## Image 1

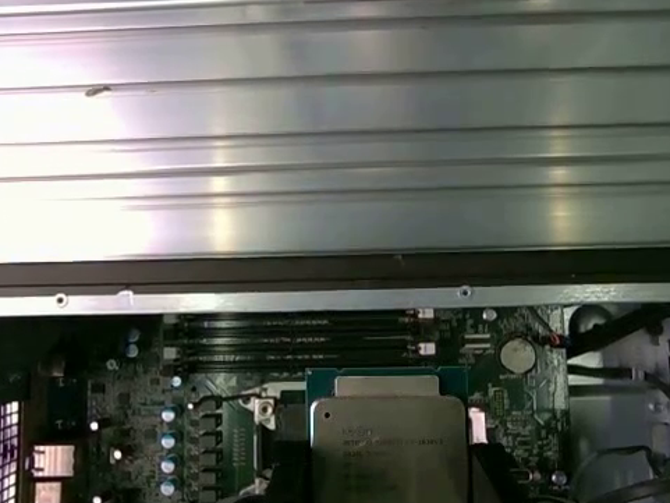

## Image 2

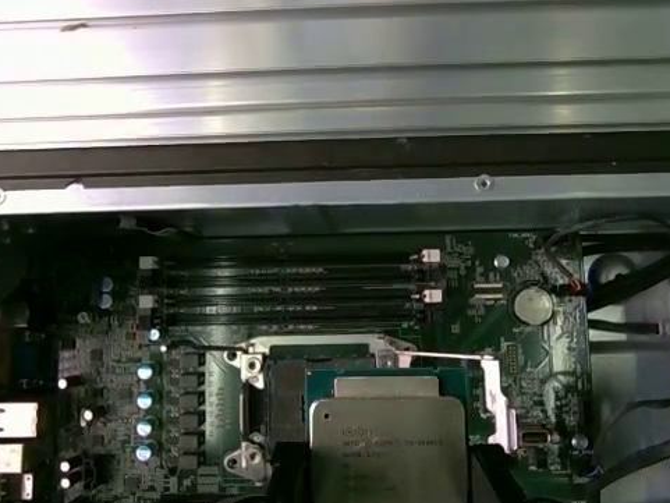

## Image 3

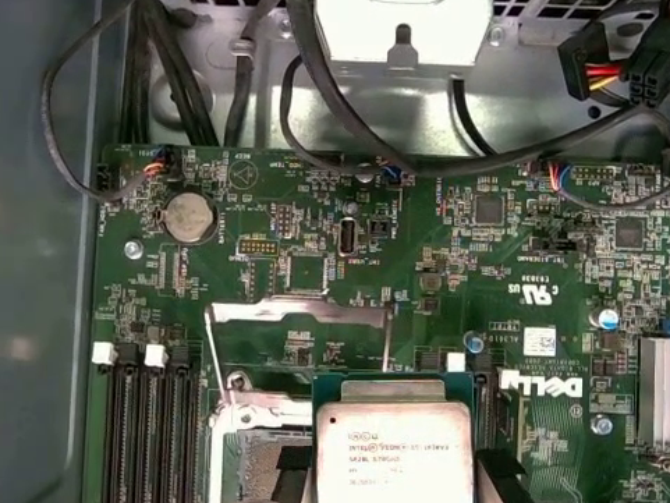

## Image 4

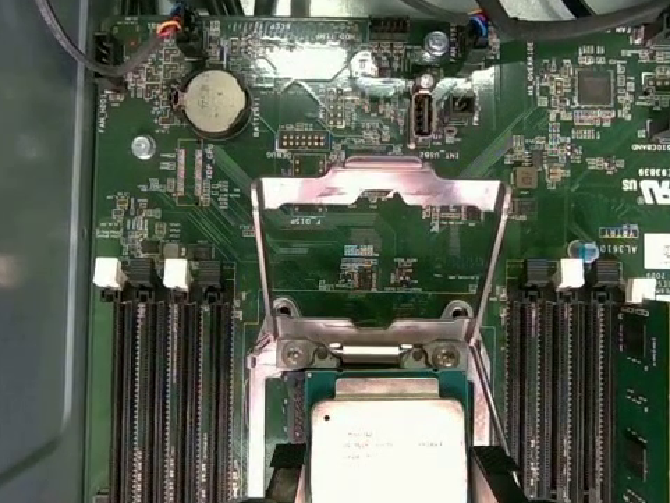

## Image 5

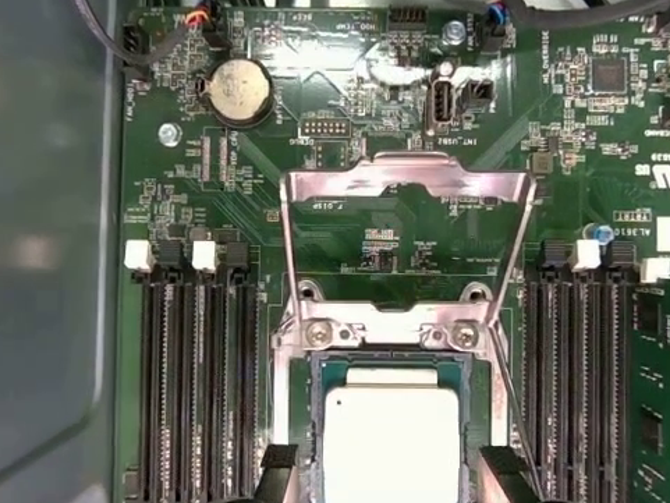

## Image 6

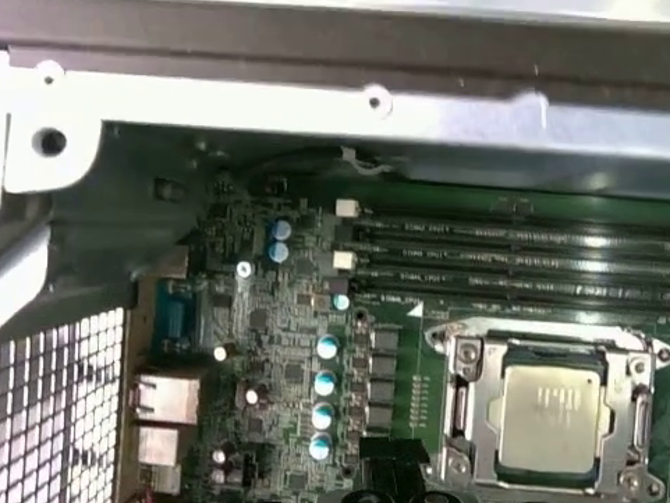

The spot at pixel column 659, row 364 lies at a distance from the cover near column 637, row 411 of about 22 millimetres.
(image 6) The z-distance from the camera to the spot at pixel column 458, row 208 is 227 millimetres.
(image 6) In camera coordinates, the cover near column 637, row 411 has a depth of 221 millimetres.
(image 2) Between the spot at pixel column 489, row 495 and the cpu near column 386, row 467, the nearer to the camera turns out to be the spot at pixel column 489, row 495.
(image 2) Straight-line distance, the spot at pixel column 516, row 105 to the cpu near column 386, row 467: 251 millimetres.
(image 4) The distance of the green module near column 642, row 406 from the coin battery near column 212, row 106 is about 155 millimetres.
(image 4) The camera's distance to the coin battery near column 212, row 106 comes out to 172 millimetres.
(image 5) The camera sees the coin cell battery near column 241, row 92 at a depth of 177 millimetres.
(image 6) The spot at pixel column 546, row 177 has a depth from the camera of 198 millimetres.
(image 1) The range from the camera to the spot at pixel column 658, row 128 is 353 millimetres.
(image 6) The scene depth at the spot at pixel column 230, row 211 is 234 millimetres.
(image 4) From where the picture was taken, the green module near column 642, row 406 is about 154 millimetres away.
